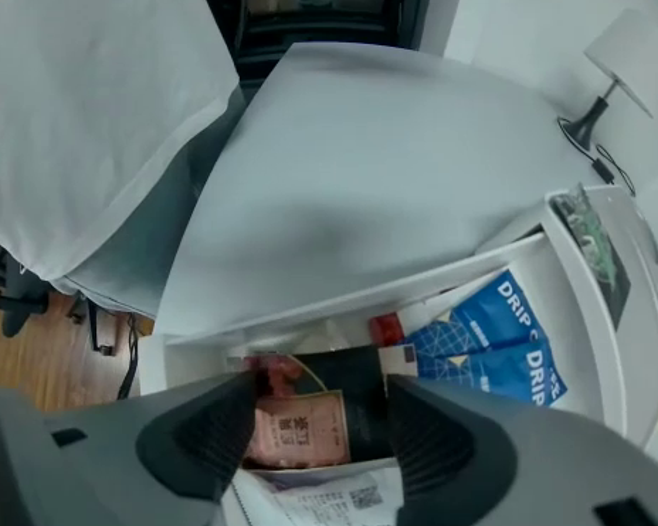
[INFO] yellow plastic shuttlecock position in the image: not in frame
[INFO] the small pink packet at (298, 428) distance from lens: 8.6 cm
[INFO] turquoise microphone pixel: no turquoise microphone in this image
